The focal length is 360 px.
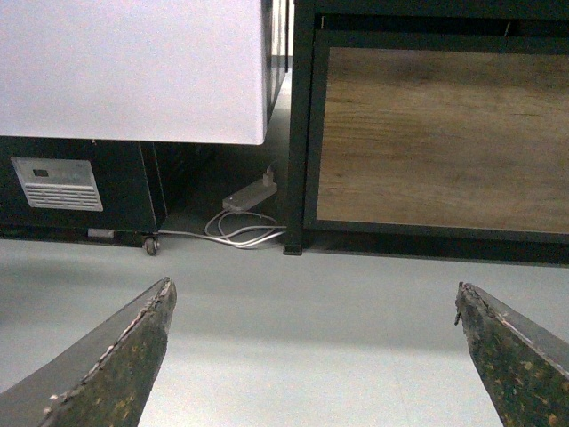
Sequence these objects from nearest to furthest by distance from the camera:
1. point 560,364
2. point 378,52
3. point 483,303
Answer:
point 560,364 → point 483,303 → point 378,52

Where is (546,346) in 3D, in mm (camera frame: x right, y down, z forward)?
(53, 26, 71)

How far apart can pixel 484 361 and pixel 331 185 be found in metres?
0.819

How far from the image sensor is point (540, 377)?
7.0cm

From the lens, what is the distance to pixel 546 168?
83.9 centimetres

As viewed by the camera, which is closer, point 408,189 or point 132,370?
point 132,370

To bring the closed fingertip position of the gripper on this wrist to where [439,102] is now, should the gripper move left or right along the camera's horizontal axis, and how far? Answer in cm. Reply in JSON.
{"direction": "right", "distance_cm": 33.0}

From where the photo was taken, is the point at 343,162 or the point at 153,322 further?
the point at 343,162

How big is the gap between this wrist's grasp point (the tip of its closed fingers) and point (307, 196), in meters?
0.800

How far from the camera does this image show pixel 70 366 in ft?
0.211

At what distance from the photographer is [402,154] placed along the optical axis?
32.98 inches

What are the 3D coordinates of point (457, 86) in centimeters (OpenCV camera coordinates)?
(36.8, -27.7, 74.7)

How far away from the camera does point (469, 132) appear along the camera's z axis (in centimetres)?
80.1

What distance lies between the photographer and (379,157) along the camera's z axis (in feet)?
2.779

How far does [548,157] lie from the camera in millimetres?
824

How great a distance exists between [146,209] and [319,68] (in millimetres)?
566

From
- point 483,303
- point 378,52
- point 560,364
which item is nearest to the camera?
point 560,364

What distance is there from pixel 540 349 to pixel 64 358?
9.4cm

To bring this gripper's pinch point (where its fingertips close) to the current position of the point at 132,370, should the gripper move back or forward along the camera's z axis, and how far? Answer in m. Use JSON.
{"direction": "back", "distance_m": 0.025}

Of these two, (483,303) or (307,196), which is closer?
(483,303)

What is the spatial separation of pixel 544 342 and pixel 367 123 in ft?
2.564

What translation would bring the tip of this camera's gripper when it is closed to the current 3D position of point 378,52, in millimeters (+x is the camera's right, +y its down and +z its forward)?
(185, -359, 623)

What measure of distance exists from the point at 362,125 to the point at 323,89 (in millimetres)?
125

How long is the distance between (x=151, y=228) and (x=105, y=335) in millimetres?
953

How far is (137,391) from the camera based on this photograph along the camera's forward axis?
7.9 centimetres

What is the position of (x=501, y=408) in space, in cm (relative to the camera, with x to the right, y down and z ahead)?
(5.1, 4.4, 8.1)

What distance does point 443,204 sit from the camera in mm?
904
